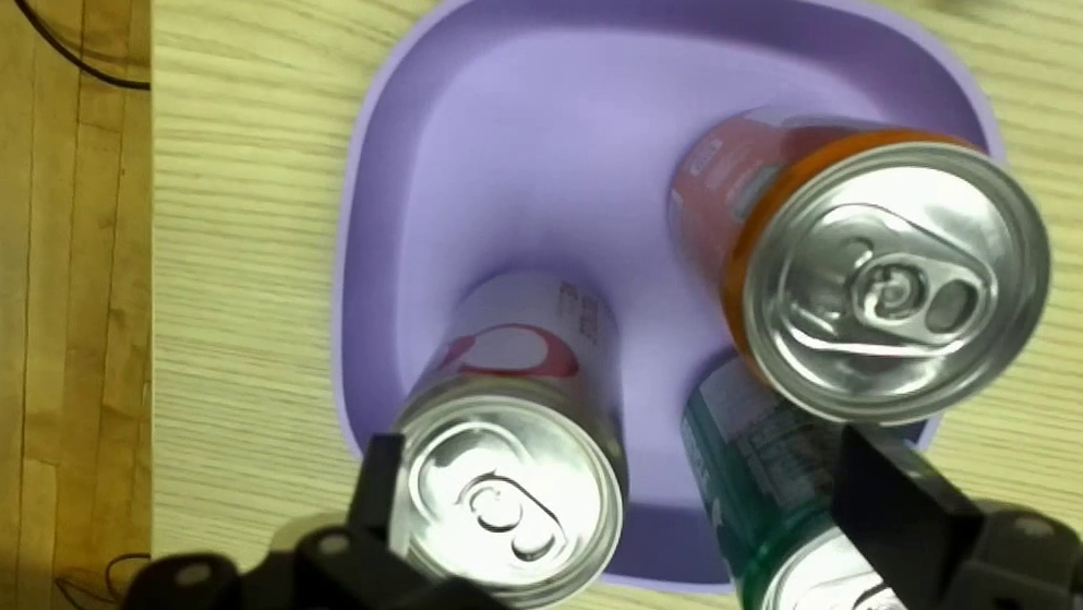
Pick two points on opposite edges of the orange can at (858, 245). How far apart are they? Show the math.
Real size ≈ 5.6 cm
Endpoints: (832, 418), (877, 123)
Apparent size = √((877 − 832)² + (418 − 123)²) = 298 px
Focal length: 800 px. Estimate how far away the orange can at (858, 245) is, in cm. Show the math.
Depth = focal length × real size / apparent size = 800 × 5.6 / 298 = 15.0 cm
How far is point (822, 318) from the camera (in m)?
0.152
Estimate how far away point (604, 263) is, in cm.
25.7
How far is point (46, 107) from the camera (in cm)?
101.1
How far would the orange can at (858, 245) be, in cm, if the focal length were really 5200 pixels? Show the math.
Depth = focal length × real size / apparent size = 5200 × 5.6 / 298 = 97.7 cm
